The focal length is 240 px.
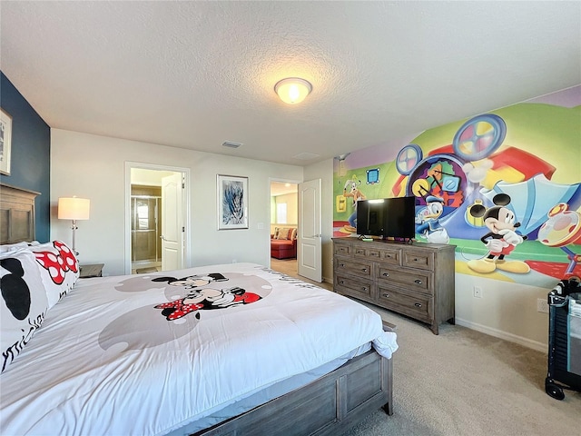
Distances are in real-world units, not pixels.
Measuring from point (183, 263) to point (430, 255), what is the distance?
364 centimetres

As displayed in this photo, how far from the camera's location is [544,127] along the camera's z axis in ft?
7.64

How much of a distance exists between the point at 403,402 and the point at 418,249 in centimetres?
160

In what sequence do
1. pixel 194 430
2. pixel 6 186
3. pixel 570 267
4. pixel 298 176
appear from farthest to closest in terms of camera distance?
pixel 298 176
pixel 570 267
pixel 6 186
pixel 194 430

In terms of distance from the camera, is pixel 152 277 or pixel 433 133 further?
pixel 433 133

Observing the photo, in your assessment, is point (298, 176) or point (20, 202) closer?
point (20, 202)

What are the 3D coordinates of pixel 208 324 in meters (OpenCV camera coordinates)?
(-0.42, 0.55, 1.23)

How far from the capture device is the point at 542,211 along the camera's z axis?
233cm

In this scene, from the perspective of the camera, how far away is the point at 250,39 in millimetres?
1601

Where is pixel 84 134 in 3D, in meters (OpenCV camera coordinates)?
(-2.84, -1.15, 3.31)

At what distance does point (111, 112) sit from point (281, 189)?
6.11 metres

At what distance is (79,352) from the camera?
1006mm

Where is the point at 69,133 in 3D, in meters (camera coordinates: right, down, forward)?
(-2.97, -1.14, 3.22)

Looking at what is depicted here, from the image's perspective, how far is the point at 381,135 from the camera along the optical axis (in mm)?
3457

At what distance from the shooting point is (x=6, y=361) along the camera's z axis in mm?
874

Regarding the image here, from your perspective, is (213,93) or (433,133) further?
(433,133)

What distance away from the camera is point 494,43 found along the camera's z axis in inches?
64.1

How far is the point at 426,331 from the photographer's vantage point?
2.76m

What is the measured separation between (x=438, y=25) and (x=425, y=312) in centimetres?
270

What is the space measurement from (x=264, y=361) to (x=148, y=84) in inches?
93.9

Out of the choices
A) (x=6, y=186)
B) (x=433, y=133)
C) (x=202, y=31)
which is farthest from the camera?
(x=433, y=133)

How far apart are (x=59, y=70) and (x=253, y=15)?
5.56 ft

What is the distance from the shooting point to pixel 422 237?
3.22 meters
